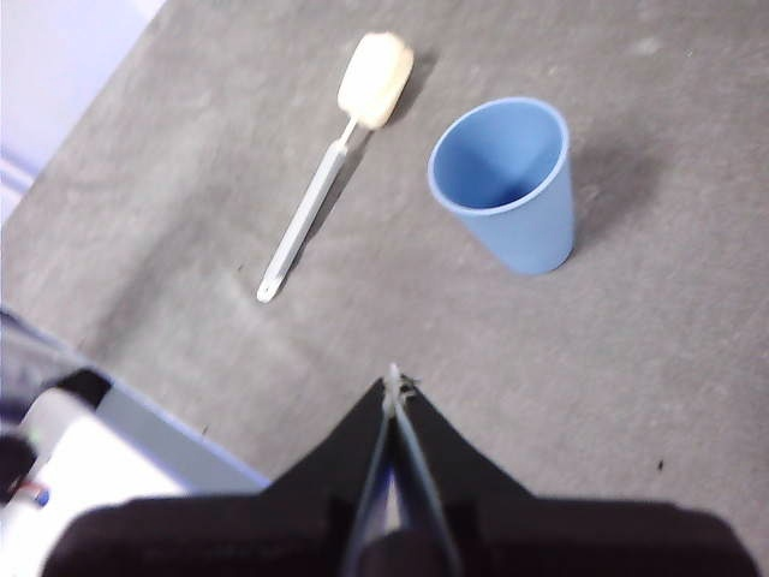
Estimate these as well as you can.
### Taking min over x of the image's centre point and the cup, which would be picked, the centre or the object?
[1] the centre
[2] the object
1

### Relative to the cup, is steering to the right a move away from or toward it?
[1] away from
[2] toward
2

